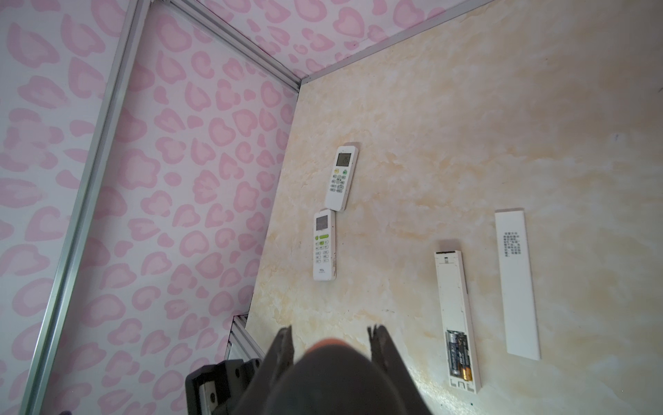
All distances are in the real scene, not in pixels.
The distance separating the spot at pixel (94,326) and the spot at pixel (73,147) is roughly 371 mm.
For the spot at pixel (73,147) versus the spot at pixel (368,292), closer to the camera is the spot at pixel (368,292).
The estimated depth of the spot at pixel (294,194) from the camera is 628 mm.
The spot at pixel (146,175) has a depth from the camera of 556 mm.
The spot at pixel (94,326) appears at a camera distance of 525 mm.
